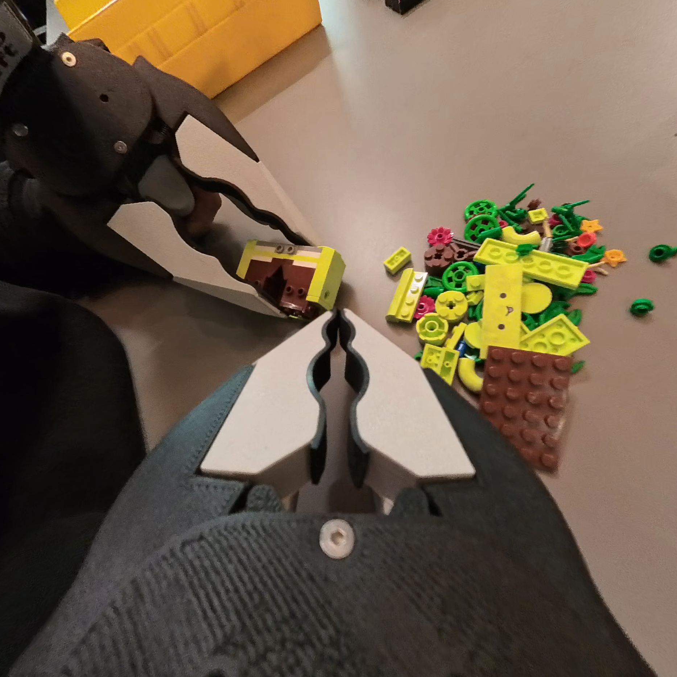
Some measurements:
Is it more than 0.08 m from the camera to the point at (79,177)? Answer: Yes
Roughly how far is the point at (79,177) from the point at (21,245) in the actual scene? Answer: 0.148 m
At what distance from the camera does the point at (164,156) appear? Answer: 0.167 m
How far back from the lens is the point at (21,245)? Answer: 0.228 m
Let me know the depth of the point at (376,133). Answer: 0.243 m
